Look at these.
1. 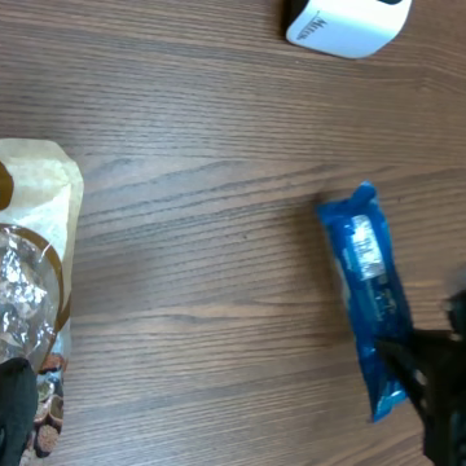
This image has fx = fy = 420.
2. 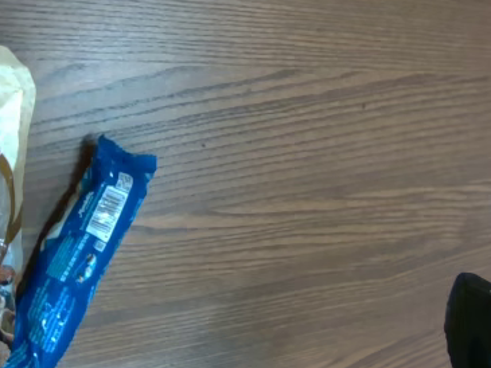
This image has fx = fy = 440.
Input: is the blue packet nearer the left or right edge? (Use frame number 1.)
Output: right
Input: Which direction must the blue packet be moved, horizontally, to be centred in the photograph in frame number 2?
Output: right
